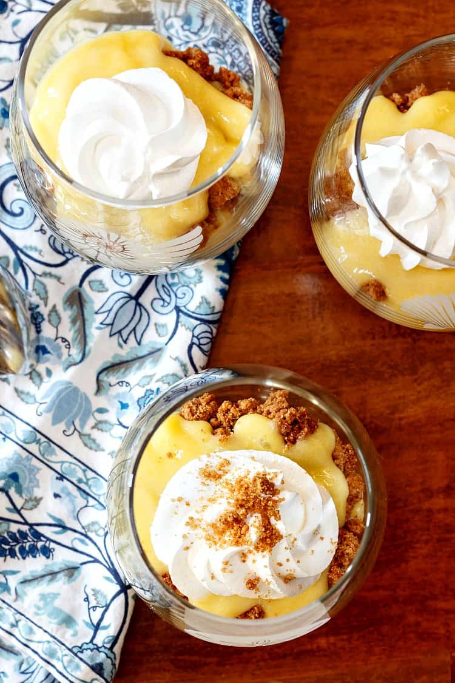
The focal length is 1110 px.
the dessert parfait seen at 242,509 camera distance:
0.336 metres.
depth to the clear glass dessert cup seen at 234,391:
0.365 metres.
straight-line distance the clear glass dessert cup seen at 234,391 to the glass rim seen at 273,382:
0.013 metres.
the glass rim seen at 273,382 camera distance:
0.366 metres.
